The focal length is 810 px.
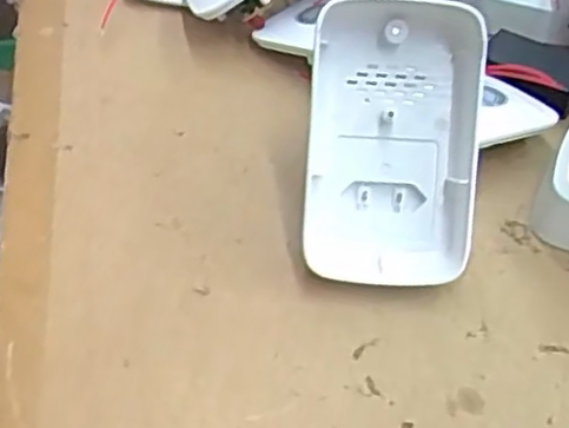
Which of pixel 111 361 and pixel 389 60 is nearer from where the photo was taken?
pixel 111 361

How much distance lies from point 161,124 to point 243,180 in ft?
0.167

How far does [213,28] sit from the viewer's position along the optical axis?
394 millimetres

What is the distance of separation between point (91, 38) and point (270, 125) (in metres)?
0.104

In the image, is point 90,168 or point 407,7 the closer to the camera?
point 407,7

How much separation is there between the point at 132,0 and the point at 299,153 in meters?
0.143

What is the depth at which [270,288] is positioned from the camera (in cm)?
28.1

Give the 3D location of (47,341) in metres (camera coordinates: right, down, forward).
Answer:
(-0.076, 0.041, 0.264)

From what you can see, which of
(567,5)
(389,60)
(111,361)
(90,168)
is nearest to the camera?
(111,361)

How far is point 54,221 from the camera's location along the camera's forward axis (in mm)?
303

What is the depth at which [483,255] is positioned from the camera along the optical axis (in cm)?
29.3

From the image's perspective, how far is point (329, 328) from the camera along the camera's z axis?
0.269 m

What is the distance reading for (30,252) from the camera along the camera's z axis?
28.9cm

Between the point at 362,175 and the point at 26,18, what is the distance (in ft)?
0.658

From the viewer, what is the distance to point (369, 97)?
29.1 cm

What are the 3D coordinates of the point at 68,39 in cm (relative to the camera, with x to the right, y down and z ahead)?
(-10.2, -8.2, 38.8)

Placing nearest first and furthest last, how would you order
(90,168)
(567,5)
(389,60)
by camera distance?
(389,60), (90,168), (567,5)

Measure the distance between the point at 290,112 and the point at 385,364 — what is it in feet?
0.429

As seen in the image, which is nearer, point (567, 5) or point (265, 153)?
point (265, 153)

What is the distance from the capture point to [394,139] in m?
0.292

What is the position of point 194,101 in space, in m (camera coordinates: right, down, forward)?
(-0.039, -0.049, 0.357)

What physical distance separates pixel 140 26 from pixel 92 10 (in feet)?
0.080

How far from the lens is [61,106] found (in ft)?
1.143
